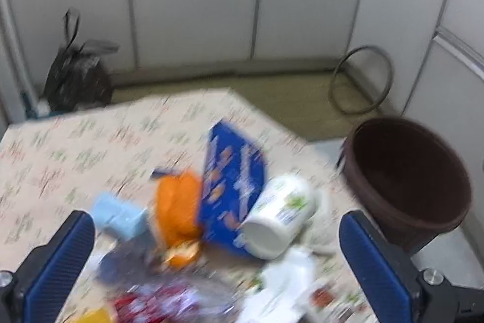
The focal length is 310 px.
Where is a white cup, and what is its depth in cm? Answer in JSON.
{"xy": [278, 220], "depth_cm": 28.3}
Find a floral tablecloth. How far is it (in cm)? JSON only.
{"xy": [41, 165], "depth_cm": 41.9}
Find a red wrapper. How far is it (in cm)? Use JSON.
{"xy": [150, 309], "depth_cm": 24.1}
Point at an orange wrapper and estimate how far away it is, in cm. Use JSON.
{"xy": [177, 205], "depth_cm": 33.5}
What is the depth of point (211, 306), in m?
0.255
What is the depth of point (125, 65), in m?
0.952
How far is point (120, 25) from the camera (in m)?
0.860
